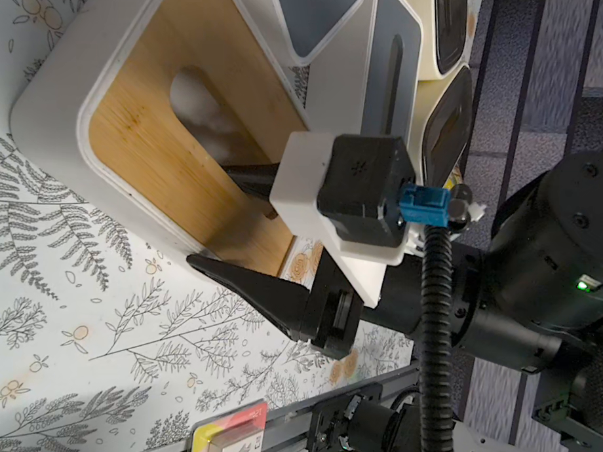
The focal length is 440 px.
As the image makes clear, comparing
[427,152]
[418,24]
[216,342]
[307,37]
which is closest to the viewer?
[307,37]

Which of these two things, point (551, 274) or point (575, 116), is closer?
point (551, 274)

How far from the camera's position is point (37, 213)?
0.234 m

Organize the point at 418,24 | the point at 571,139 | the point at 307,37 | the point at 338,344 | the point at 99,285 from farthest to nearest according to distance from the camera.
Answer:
the point at 571,139 → the point at 418,24 → the point at 307,37 → the point at 99,285 → the point at 338,344

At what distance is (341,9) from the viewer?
1.108 ft

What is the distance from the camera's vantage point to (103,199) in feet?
0.722

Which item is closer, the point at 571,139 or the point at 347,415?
the point at 347,415

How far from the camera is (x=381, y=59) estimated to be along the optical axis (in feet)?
1.334

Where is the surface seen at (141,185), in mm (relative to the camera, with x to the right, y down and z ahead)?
(-75, -17, 211)

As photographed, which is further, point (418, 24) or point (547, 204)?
point (418, 24)

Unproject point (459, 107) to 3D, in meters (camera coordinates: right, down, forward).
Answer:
(0.213, -0.148, 0.597)

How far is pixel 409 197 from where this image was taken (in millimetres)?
160

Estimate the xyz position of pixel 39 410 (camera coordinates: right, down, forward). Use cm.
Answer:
(-14.6, 9.7, 24.8)

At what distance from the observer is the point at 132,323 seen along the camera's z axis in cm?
29.1

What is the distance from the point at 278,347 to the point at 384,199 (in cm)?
31.3

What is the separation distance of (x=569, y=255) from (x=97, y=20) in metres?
0.234

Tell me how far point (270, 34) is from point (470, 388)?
0.735m

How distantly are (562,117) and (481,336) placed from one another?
73.0 centimetres

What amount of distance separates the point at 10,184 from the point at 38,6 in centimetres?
8.2

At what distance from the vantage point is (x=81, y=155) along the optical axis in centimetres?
18.8

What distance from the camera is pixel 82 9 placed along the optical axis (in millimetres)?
232

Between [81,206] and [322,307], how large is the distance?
0.146 metres

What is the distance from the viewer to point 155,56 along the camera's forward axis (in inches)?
8.30
